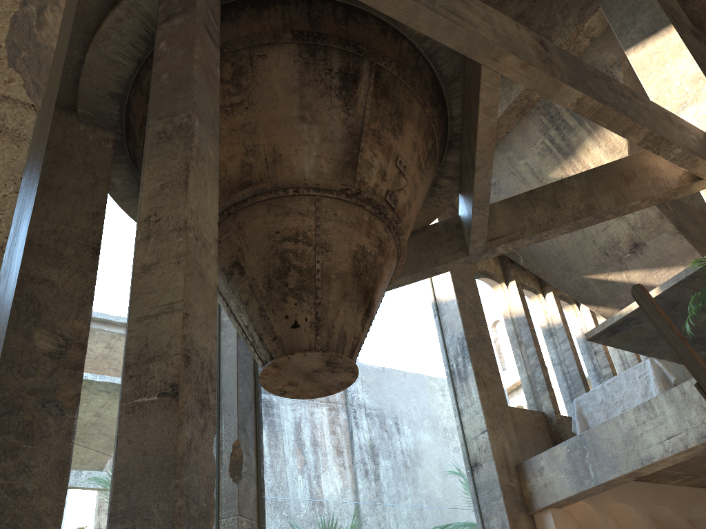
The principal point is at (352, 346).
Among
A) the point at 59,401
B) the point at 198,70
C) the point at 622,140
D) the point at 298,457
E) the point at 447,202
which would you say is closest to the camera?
the point at 198,70

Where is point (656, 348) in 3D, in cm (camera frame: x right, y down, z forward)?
(543, 5, 1083)

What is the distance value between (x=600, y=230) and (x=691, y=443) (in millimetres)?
4457

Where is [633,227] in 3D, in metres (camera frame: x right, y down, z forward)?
(4.46, -1.89, 9.63)

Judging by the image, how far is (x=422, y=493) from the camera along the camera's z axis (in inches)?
2051

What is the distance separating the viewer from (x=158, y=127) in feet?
11.5

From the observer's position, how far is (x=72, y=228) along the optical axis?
16.9 feet

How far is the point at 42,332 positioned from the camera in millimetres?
4587

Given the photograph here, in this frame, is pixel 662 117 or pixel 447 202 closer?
pixel 662 117

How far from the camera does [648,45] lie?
7.64 meters

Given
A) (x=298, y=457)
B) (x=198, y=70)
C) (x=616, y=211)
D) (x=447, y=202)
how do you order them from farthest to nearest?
(x=298, y=457), (x=447, y=202), (x=616, y=211), (x=198, y=70)

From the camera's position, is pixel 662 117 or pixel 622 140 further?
pixel 622 140

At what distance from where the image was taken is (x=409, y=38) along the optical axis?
5401mm

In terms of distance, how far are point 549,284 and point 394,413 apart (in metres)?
42.3

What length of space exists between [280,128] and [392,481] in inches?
1917

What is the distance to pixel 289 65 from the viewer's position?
4.91m

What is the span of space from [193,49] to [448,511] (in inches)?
1963

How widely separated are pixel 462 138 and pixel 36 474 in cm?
506

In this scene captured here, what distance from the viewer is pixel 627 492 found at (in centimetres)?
936

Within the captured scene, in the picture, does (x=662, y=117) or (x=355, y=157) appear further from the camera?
(x=662, y=117)

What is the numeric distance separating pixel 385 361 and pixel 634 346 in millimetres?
17151

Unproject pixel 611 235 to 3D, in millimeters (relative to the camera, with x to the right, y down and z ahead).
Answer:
(4219, -1818, 9900)

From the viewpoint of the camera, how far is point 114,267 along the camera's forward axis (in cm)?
1989
